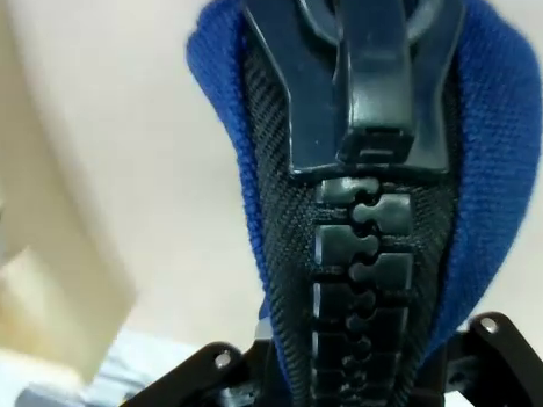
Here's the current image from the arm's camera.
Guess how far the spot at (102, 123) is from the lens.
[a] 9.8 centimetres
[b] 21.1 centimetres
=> b
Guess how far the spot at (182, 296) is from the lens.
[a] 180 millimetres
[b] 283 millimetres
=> b
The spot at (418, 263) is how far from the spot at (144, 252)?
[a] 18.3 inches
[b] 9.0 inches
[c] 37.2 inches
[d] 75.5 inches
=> b
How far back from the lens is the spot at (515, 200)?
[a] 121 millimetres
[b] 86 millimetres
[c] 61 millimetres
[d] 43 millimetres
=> c
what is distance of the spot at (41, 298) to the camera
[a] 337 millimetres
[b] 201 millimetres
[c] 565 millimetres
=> b
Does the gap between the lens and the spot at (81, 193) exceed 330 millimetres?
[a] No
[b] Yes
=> a
